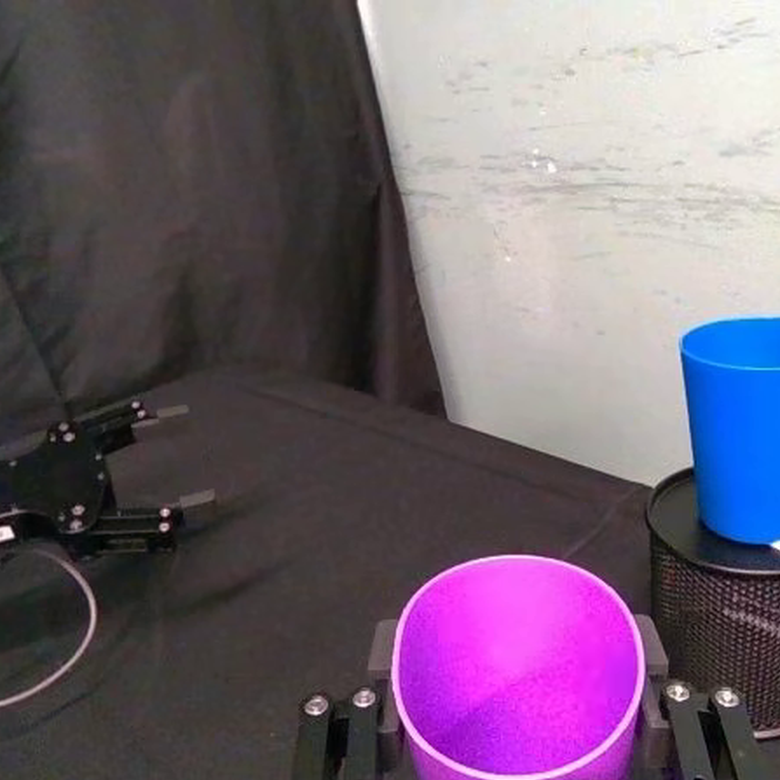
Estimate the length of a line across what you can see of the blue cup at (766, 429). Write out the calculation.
True size: about 9.6 cm
Edges: (766, 318), (766, 543)
Apparent size = 543 - 318 = 225 px
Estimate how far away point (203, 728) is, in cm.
35.7
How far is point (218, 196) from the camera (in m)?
0.812
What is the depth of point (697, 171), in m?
0.664
